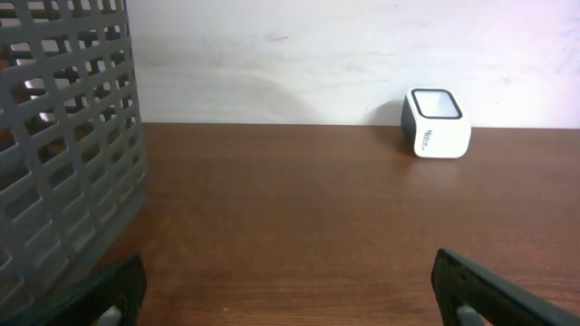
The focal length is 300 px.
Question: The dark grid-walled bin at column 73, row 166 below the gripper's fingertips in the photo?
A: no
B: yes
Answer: A

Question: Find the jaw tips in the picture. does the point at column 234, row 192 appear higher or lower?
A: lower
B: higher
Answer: B

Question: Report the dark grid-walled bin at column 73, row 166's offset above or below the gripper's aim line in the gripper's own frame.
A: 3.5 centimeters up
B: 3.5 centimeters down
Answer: B

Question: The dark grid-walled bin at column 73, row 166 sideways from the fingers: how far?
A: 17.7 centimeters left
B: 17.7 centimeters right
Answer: A

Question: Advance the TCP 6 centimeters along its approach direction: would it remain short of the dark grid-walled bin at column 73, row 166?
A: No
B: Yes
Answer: B

